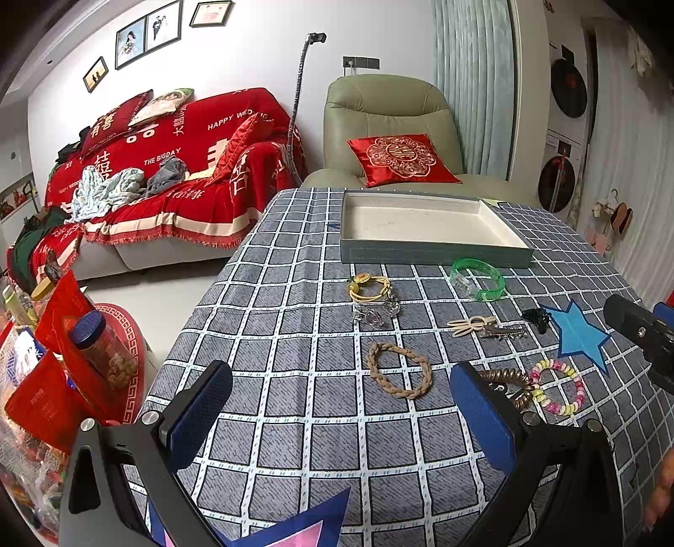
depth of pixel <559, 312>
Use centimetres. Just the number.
24.9
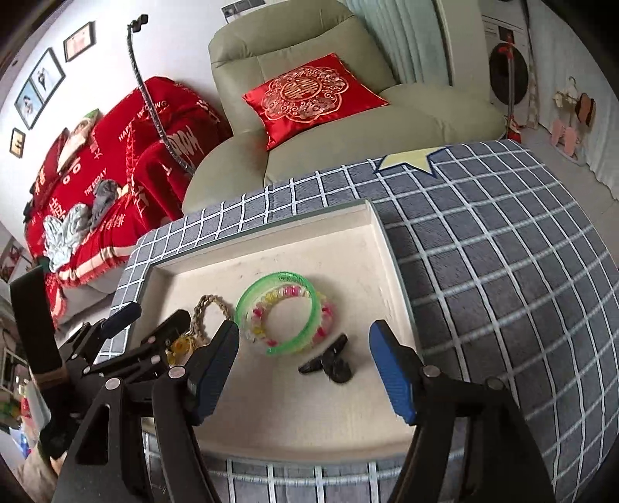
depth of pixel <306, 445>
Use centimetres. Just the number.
13.9
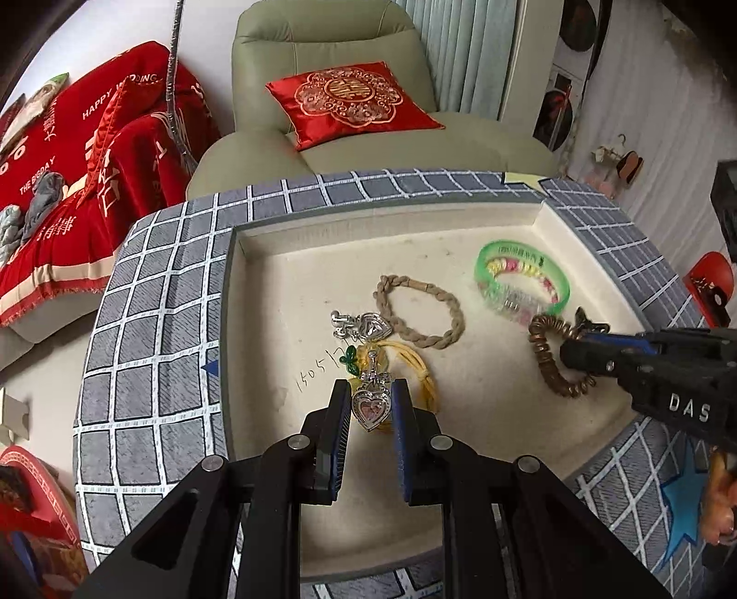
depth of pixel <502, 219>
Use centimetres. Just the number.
24.2
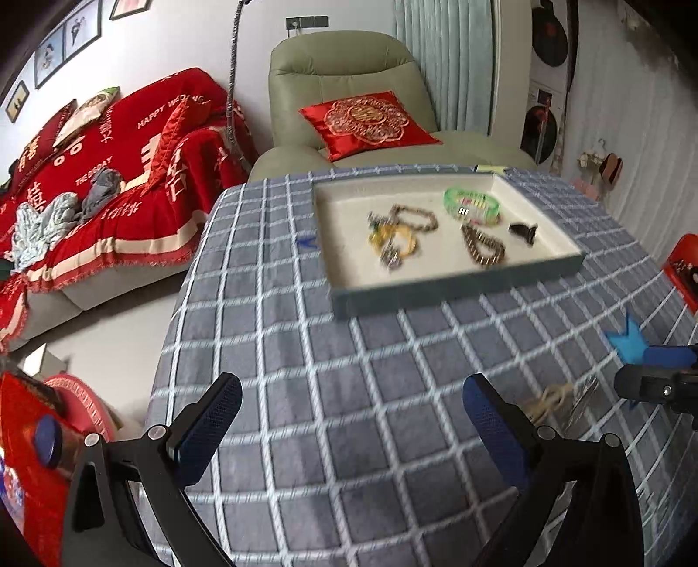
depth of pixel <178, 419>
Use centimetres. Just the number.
6.9
